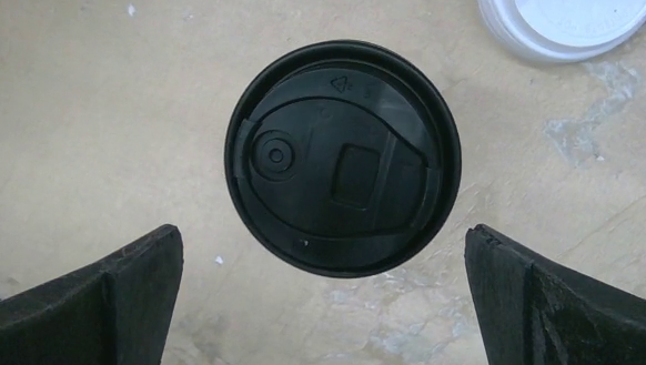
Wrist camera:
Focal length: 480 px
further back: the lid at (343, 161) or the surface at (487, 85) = The surface at (487, 85).
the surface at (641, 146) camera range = 26.2 centimeters.
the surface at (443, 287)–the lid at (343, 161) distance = 16.6 centimeters.
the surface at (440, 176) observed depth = 16.2 centimeters.
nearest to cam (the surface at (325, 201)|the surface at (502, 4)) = The surface at (325, 201).
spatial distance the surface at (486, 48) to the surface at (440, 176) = 13.5 centimeters.
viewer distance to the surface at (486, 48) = 26.4 centimeters.
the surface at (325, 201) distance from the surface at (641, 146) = 19.9 centimeters.
